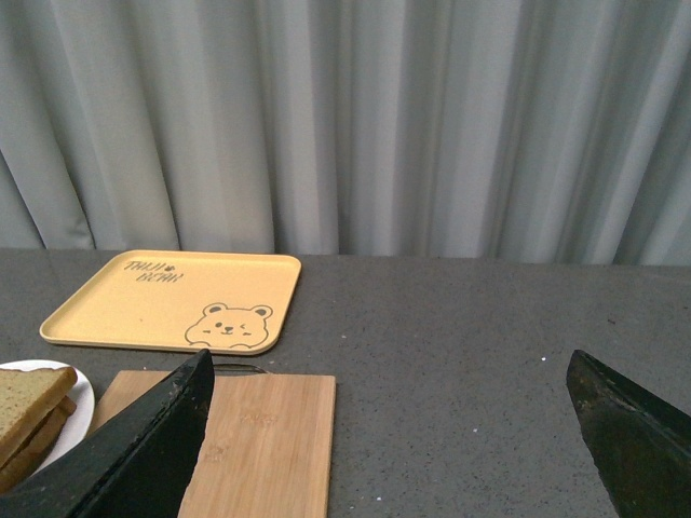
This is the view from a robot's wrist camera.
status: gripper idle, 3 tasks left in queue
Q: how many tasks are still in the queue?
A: 3 tasks
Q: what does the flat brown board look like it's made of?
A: it looks like it's made of wood.
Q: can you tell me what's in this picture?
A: a yellow tray with a bear drawing, a wooden board and a white plate with bread sit on a dark surface in front of a grey curtain, with dark gripper fingers at the edges.
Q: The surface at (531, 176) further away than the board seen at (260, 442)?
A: Yes
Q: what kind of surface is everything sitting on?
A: it's all on a dark grey, speckled flat surface.
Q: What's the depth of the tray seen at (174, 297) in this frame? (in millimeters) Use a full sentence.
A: The tray seen at (174, 297) appears at a camera distance of 625 mm.
